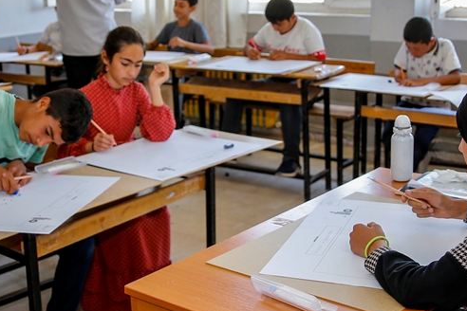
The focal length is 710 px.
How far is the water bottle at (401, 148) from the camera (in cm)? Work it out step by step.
Edge pixels: (401, 115), (401, 182)
True size ≈ 19.4 cm
Apparent size = 182 - 115 = 67 px
Distance = focal length · true size / apparent size = 710 · 19.4 / 67 = 205.6 cm
